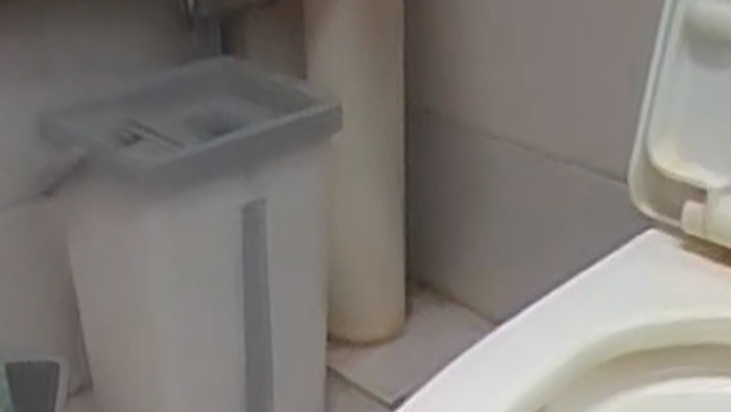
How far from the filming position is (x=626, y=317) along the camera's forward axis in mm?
722

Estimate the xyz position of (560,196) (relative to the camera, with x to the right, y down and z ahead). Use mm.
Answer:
(233, -11, 1379)

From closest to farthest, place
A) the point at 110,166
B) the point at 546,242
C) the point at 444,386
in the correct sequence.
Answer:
the point at 444,386
the point at 110,166
the point at 546,242

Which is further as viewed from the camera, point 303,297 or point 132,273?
point 303,297

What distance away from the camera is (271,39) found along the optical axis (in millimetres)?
1313

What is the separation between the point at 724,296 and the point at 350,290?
618 mm

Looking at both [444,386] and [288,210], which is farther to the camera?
[288,210]

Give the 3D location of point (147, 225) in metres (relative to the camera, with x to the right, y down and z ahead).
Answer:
(-0.183, 0.017, 0.986)

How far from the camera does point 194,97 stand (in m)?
1.06

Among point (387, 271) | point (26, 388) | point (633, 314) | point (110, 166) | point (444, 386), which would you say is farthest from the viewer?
point (387, 271)

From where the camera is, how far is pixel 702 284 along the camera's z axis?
75.1cm

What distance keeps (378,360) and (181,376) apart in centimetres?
33.1

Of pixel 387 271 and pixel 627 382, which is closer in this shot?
pixel 627 382

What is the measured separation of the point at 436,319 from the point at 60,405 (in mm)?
474

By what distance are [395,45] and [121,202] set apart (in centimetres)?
43.9

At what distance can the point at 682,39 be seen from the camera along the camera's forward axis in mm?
788

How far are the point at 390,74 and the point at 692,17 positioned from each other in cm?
62.7

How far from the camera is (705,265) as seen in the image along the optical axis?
764 millimetres

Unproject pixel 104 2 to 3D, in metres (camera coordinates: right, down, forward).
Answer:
(-0.238, -0.186, 1.081)

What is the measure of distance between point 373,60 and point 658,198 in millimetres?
608

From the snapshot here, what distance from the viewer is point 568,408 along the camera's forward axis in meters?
0.70

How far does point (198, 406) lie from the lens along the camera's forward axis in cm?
111.7

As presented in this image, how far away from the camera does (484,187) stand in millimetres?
1463
